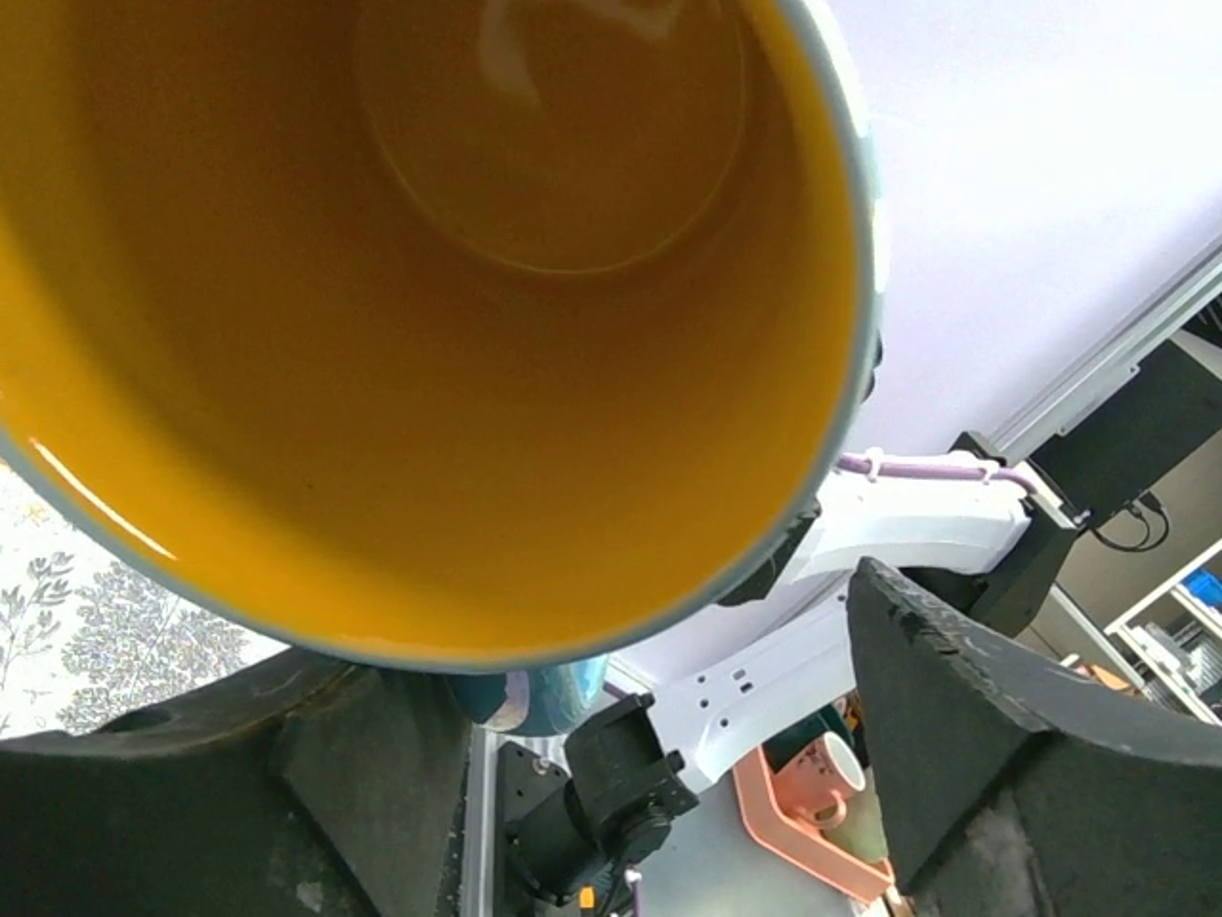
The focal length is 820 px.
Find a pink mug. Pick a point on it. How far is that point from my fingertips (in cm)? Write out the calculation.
Where the fingertips would meet: at (663, 571), depth ≈ 14.9 cm
Pink mug: at (816, 782), depth ≈ 89.1 cm
Ahead = object depth - fingertip depth = 89.1 - 14.9 = 74.2 cm
Right of the fingertips ≈ 15.5 cm
Down from the fingertips ≈ 32.4 cm
Distance = √(ahead² + right² + down²) = √(74.2² + 15.5² + 32.4²) = 82.4 cm
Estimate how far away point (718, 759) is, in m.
0.528
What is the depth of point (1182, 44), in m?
0.696
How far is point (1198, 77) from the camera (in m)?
0.715
